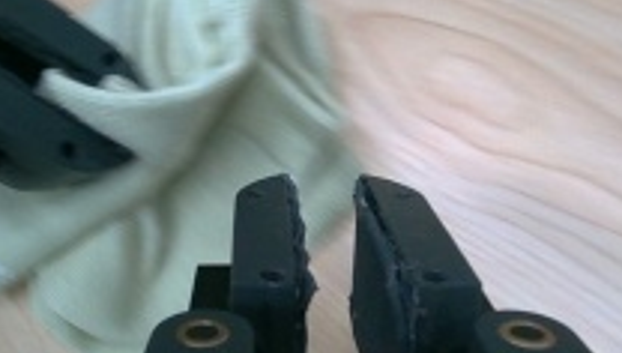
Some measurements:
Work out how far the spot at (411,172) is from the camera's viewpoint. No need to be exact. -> That's 13 centimeters.
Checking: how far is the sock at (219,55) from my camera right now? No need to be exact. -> Around 12 centimeters.
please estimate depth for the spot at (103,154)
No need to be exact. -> Roughly 11 centimeters.
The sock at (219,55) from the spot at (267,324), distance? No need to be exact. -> Best guess: 7 centimeters.
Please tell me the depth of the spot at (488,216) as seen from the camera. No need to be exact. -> That's 12 centimeters.
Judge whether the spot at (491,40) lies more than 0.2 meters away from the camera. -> No.
